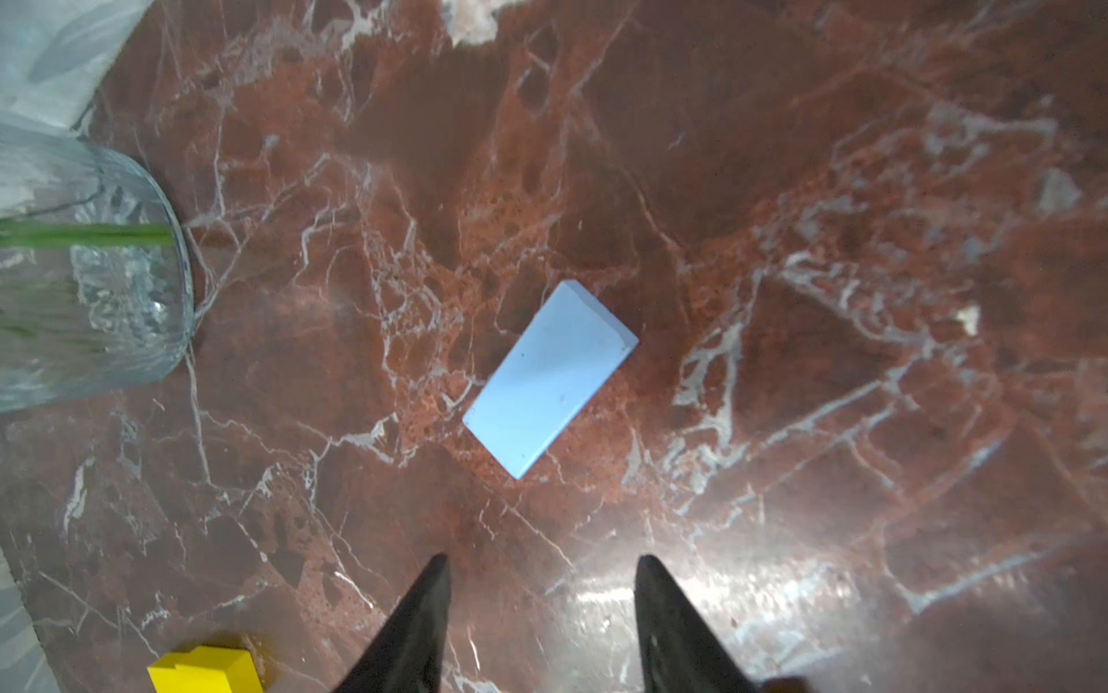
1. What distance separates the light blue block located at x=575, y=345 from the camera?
4.7 in.
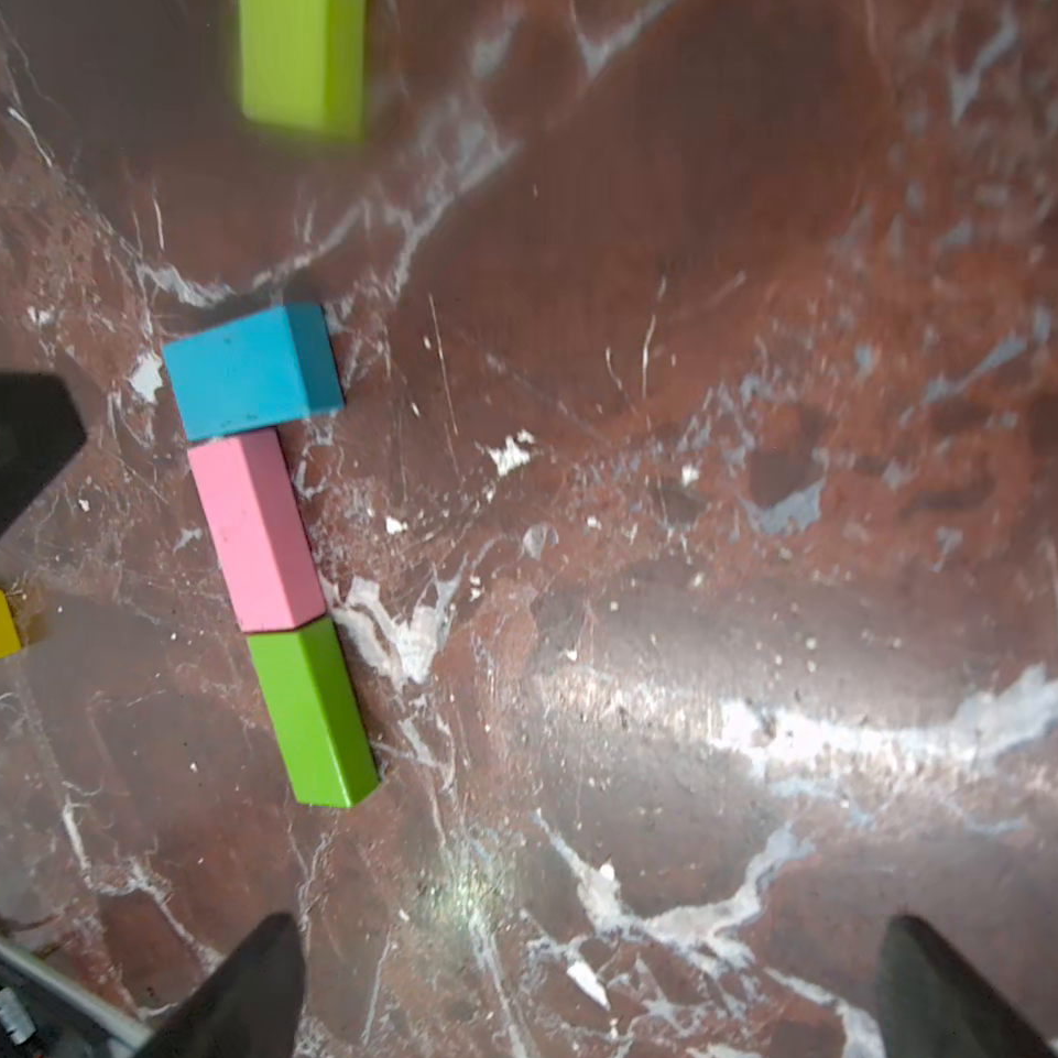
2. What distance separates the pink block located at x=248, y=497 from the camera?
9.3 in.
